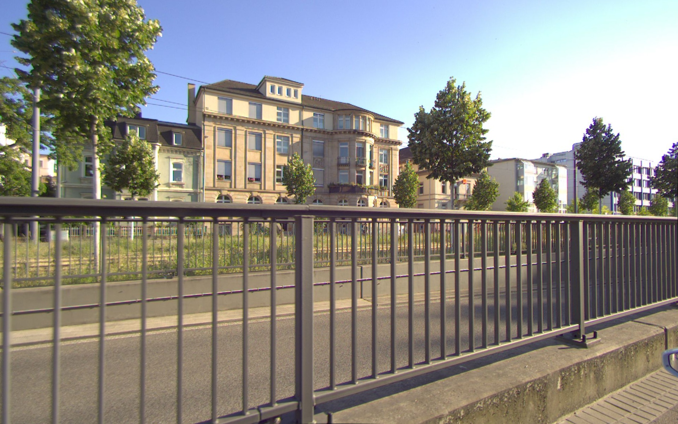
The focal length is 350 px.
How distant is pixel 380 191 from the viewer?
5146 centimetres

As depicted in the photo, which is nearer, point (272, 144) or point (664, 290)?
point (664, 290)

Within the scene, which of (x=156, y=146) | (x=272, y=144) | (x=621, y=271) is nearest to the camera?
(x=621, y=271)

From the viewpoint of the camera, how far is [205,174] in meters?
39.4

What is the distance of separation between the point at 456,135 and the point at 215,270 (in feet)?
26.4

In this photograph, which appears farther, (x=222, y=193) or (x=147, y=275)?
(x=222, y=193)

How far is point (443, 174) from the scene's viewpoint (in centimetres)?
1168

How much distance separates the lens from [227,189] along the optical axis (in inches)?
1597

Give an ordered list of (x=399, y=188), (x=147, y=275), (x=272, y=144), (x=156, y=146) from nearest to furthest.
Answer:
1. (x=147, y=275)
2. (x=399, y=188)
3. (x=156, y=146)
4. (x=272, y=144)

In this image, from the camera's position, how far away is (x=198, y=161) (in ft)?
128

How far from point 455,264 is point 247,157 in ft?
119

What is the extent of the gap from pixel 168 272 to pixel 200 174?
1410 inches

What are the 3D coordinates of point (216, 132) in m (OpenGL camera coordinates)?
(-14.51, 9.15, -40.42)

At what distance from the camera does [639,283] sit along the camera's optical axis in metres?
3.57

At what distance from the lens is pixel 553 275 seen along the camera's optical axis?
2.76 m

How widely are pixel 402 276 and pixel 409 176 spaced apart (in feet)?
69.1

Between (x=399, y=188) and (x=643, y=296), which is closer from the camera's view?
(x=643, y=296)

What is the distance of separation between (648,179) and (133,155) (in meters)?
31.3

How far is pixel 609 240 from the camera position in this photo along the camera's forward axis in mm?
3164

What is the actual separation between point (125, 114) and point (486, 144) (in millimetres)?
9965

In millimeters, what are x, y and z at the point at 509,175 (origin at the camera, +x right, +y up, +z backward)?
(32532, 7236, -67321)

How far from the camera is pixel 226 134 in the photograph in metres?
40.9

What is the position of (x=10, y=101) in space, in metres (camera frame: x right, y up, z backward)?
(-25.08, 8.22, -26.30)
